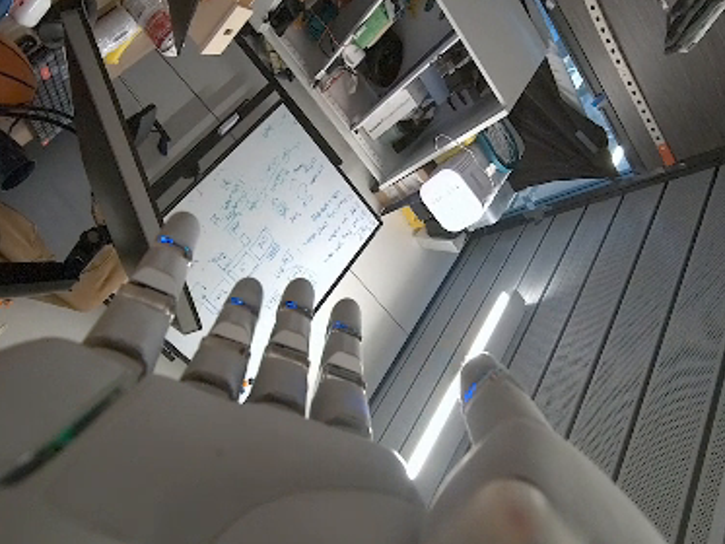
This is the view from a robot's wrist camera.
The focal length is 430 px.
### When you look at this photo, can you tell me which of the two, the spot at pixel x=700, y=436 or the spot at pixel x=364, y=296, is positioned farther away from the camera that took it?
the spot at pixel x=364, y=296

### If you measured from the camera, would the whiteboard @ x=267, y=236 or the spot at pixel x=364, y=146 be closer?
the whiteboard @ x=267, y=236

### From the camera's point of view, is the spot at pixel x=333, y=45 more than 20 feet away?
no

